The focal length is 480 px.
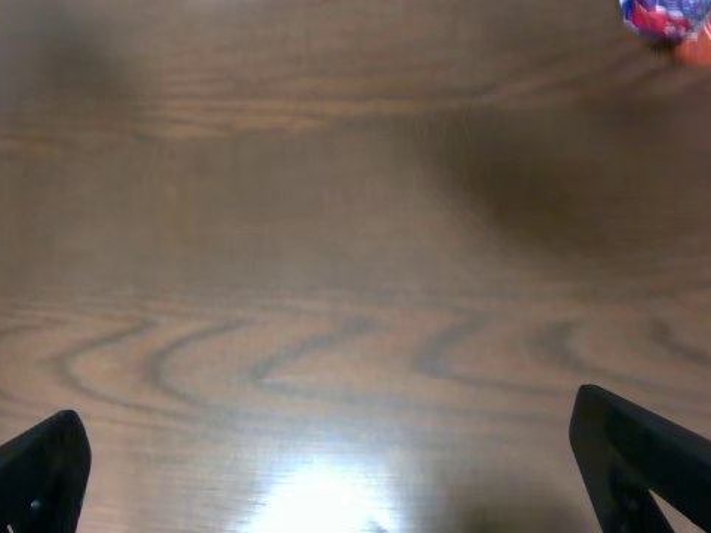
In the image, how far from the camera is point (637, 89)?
408 millimetres

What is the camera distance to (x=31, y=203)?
1.514ft

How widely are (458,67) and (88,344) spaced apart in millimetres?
419

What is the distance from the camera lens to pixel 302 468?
1.244 feet

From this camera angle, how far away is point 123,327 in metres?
0.422

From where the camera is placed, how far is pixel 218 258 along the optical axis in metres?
0.424

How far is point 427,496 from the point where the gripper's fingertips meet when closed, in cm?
31.0

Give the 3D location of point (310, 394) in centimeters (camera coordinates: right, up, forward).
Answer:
(-3.8, -10.4, 39.1)

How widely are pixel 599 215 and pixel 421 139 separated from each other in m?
0.154

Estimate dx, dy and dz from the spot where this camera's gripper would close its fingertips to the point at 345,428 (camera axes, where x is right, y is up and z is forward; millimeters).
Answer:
(0, -94, 287)

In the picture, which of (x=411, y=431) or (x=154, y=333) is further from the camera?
(x=154, y=333)

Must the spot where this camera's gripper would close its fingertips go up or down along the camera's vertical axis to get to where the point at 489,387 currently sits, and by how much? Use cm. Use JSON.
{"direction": "down", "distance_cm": 5.7}

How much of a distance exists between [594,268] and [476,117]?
156 mm

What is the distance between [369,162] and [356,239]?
0.070 m

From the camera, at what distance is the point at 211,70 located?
1.526ft

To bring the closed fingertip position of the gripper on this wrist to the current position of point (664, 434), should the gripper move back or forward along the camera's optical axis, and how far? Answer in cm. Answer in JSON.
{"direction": "back", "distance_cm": 1.8}

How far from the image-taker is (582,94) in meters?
0.413

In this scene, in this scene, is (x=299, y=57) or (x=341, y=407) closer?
(x=341, y=407)

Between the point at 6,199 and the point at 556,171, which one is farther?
the point at 6,199

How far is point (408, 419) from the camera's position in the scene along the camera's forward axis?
37.8cm

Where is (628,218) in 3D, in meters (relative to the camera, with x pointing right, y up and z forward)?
(0.210, 0.037, 0.388)

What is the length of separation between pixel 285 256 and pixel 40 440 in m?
0.344

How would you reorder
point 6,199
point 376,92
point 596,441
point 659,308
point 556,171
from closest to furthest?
1. point 596,441
2. point 659,308
3. point 556,171
4. point 376,92
5. point 6,199

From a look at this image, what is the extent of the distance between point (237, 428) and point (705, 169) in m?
0.420

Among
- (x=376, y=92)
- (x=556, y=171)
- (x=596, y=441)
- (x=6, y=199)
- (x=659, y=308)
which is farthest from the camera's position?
(x=6, y=199)

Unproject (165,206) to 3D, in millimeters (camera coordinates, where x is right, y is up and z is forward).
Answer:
(-181, 57, 441)

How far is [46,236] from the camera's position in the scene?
452mm
